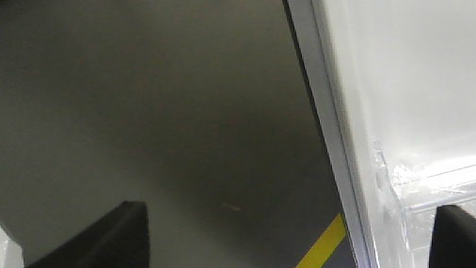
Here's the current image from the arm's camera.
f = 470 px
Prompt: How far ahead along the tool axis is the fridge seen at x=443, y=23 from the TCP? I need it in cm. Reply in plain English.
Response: Counting only the direction the gripper points, the fridge seen at x=443, y=23 is ahead of the jaw tips by 33.4 cm.

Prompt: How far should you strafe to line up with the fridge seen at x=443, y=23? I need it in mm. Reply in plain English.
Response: The left-right offset of the fridge seen at x=443, y=23 with respect to the end effector is 145 mm to the right.

